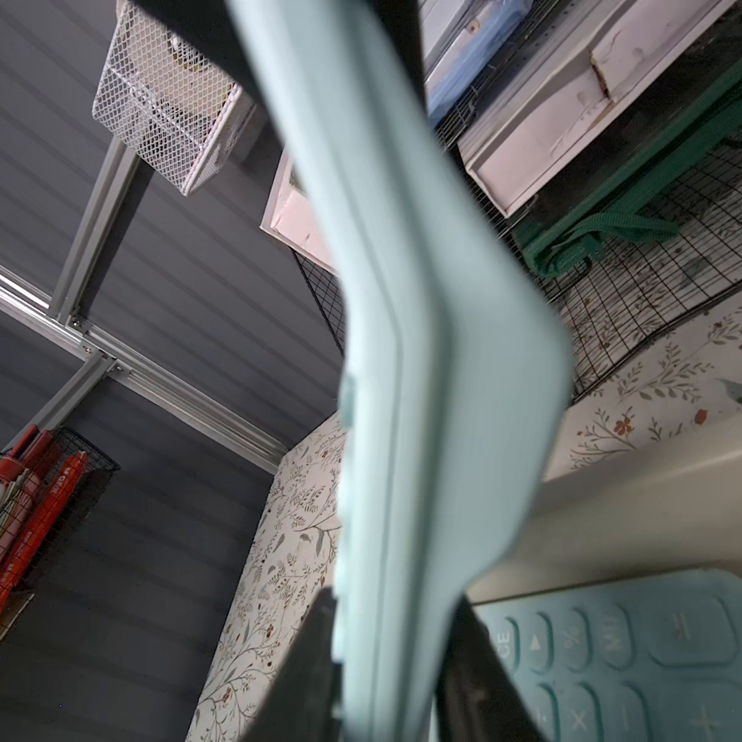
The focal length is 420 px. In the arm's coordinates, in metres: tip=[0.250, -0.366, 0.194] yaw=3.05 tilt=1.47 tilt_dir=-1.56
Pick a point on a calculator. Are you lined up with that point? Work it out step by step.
Calculator: pixel (658, 658)
Going straight down, the gripper lands at: (579, 707)
Error right in the picture ~ 0.029 m
Error up in the picture ~ 0.005 m
Picture right, in the arm's axes = (cos(yaw), sin(yaw)) = (cos(3.05), sin(3.05)) = (-0.996, 0.091)
Picture up, in the arm's axes = (-sin(yaw), cos(yaw)) = (-0.091, -0.996)
Move = error right * picture right + error up * picture up = 0.029 * (-0.996, 0.091) + 0.005 * (-0.091, -0.996) = (-0.029, -0.002) m
New position = tip + move = (0.250, -0.366) + (-0.029, -0.002) = (0.221, -0.368) m
Distance to move = sqrt((-0.029)**2 + (-0.002)**2) = 0.029 m
Lined up (within 0.02 m)? 0.029 >= 0.02, so no
